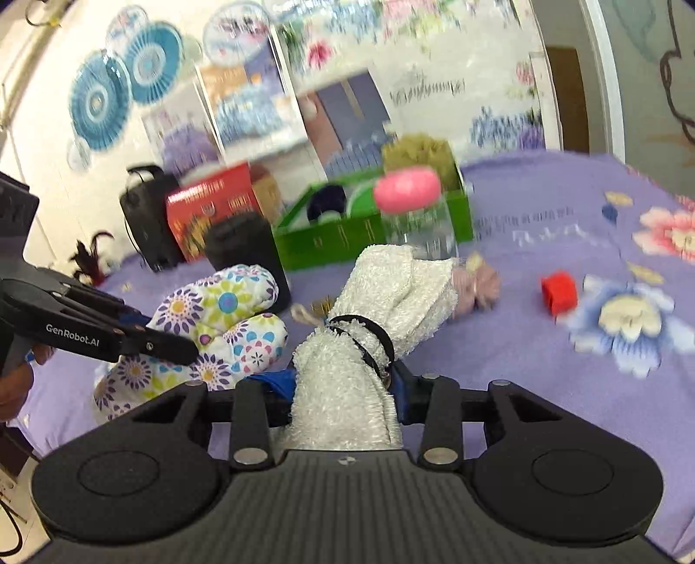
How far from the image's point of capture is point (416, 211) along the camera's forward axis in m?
0.280

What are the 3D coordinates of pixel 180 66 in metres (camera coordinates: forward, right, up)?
(0.551, -0.389, 0.501)

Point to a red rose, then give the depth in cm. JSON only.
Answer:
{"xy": [558, 290], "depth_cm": 22.9}

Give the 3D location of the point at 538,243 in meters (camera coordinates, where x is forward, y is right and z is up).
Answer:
(0.337, 0.226, 0.047)

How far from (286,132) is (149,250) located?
1.380 feet

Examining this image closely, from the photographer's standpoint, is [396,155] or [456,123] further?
[456,123]

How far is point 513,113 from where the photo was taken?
19.98 inches

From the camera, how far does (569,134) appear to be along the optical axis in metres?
1.171

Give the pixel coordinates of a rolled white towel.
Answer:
(374, 312)

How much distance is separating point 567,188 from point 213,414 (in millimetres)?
547

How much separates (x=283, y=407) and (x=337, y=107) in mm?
600

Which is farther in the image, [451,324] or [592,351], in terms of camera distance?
[451,324]

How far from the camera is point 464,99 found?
1.689ft

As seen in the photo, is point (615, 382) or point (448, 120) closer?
point (615, 382)

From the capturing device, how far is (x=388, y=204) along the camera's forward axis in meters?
0.285

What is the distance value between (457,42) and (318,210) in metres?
0.421

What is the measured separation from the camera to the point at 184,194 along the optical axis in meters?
0.605

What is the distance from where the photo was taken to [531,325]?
239mm

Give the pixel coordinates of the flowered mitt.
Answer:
[217,321]

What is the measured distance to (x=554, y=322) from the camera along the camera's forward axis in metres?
0.228
